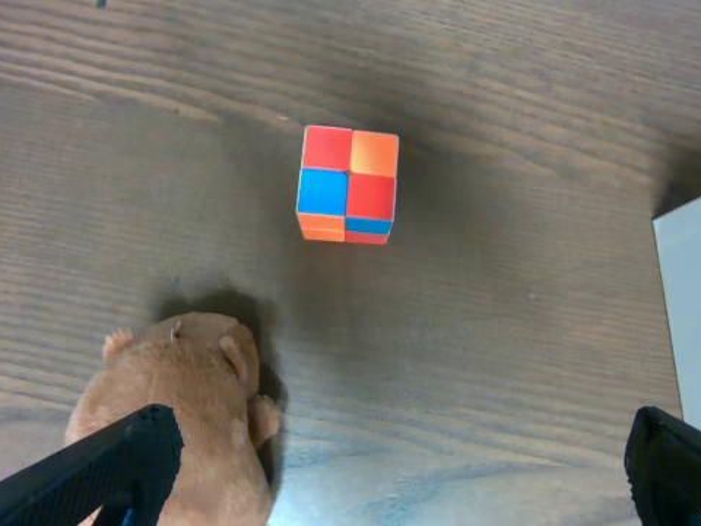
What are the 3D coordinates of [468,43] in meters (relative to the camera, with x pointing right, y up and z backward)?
(0.082, 0.154, -0.324)

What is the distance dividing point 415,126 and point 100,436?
0.27m

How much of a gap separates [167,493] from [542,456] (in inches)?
9.18

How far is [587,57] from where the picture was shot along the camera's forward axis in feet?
1.06

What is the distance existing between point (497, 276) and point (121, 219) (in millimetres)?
227

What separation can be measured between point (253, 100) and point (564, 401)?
26.9 cm

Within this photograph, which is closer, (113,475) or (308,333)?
(113,475)

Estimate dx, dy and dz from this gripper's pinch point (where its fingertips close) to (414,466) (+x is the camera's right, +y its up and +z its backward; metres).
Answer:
(0.028, -0.081, -0.169)

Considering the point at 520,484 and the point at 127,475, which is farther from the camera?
the point at 520,484

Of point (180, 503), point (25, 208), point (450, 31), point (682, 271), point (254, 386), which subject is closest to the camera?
point (180, 503)

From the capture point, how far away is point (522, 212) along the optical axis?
297 mm

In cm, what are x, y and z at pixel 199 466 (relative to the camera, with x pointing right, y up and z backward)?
(-5.8, -8.0, -19.1)

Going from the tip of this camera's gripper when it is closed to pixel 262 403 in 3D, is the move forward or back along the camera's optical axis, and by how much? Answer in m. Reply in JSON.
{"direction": "forward", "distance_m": 0.150}

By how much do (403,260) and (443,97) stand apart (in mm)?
117

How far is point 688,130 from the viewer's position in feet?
1.03

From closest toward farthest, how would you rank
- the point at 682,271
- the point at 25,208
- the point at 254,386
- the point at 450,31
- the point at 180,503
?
the point at 180,503
the point at 254,386
the point at 682,271
the point at 25,208
the point at 450,31

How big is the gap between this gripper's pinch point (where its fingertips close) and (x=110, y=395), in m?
0.14

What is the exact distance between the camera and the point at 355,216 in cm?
24.2

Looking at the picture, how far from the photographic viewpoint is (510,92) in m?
0.32

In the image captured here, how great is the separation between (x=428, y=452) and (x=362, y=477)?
0.128 ft

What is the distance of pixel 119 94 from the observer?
309mm

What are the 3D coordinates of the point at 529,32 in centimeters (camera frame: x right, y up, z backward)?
(12.8, 16.5, -32.7)

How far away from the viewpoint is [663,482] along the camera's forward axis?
0.07 m

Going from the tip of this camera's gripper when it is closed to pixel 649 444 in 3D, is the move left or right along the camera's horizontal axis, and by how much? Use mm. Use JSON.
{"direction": "right", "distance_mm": 45}

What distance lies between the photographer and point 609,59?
12.77 inches

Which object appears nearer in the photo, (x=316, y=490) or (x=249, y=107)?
(x=316, y=490)

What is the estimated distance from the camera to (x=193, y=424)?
0.634ft
